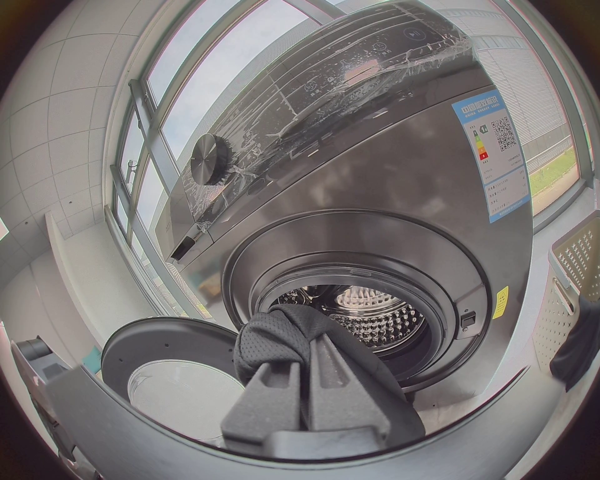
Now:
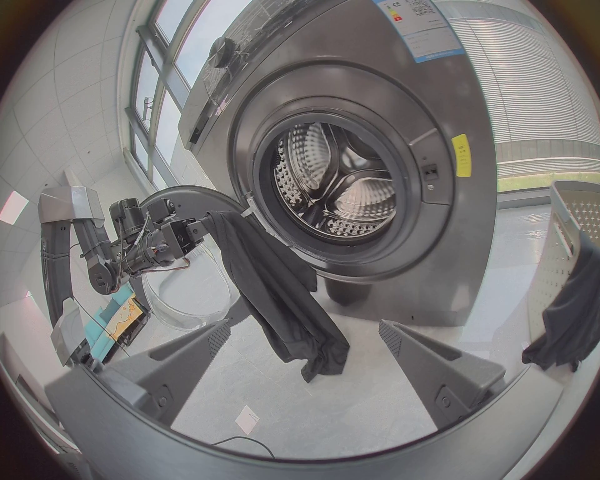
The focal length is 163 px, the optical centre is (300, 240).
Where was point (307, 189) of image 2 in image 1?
[305, 288]
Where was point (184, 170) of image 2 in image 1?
hidden
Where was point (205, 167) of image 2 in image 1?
[191, 287]
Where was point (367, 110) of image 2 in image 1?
[418, 273]
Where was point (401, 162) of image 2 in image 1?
[442, 316]
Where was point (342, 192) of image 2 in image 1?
[344, 290]
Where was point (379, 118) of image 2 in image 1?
[429, 280]
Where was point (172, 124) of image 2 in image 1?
[153, 191]
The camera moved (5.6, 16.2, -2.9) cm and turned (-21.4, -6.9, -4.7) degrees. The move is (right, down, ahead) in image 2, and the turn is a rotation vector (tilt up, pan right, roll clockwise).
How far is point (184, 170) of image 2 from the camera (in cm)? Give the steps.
Same point in image 1: hidden, so can't triangulate
Depth ≈ 166.5 cm
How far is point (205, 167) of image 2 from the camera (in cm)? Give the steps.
Same point in image 1: (191, 287)
Lens distortion: too large to triangulate
Depth ≈ 39.2 cm
